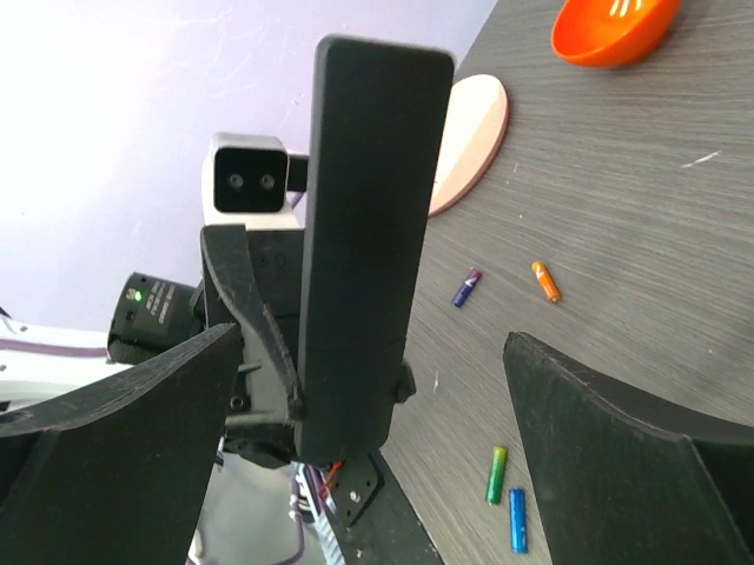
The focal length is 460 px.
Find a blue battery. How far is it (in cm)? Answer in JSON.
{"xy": [516, 497], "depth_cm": 34.0}
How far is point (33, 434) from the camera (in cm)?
6.3
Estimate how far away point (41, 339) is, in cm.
35.5
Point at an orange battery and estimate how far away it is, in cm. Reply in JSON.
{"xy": [540, 271], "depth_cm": 40.3}
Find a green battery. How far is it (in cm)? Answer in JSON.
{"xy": [496, 477], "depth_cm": 36.0}
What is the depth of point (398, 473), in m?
0.46
